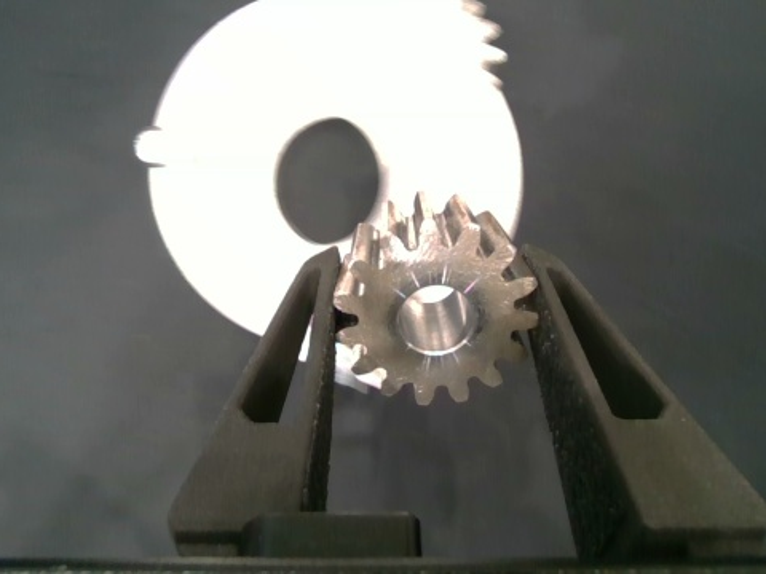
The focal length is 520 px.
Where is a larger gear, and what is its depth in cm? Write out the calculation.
Pixel: (428, 294)
Opposite edges: (343, 271), (526, 328)
Size in the image = √((526 - 343)² + (328 - 271)²) = 192 px
Real size ≈ 3.8 cm
Distance from the camera = focal length × real size / size in the image = 520 × 3.8 / 192 = 10.3 cm
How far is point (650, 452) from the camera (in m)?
0.07
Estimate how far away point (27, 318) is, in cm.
23.5
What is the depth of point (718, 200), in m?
0.19
